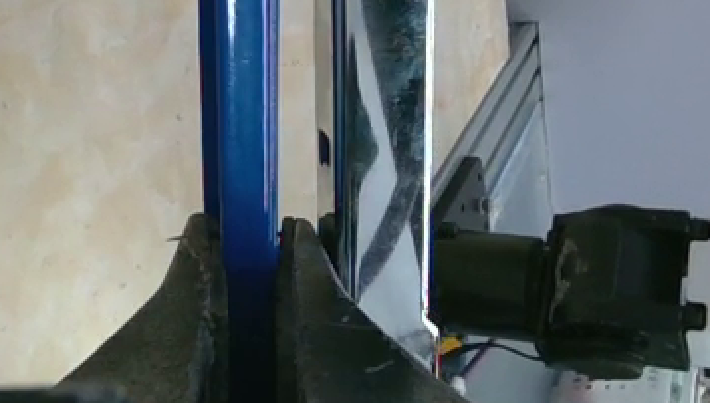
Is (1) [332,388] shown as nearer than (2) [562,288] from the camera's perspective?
Yes

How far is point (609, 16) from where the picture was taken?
2.442ft

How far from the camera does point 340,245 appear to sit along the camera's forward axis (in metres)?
0.129

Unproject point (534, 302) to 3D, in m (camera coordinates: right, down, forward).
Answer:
(0.097, 0.055, 0.495)

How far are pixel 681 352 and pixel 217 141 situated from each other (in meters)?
0.389

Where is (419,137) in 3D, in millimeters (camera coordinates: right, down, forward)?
(9, -9, 127)

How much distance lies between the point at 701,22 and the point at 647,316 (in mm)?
363

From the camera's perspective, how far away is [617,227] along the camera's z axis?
47.2cm

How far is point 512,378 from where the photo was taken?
75.5cm

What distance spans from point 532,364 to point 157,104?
61.1cm

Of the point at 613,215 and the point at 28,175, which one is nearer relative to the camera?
the point at 28,175

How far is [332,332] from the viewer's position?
9.5 centimetres

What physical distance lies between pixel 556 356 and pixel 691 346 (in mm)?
67

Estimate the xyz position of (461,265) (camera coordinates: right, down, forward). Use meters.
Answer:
(0.059, 0.036, 0.511)

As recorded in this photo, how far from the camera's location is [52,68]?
9.38 inches

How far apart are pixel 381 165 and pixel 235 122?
0.026m

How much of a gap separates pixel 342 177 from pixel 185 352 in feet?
0.150

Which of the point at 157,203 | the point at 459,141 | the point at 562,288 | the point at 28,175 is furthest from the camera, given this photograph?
the point at 459,141

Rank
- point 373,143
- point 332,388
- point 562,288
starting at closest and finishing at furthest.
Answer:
point 332,388, point 373,143, point 562,288

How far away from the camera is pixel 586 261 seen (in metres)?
0.470

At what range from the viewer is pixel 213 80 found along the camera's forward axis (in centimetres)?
10.8

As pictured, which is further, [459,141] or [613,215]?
[459,141]

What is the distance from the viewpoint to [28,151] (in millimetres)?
233
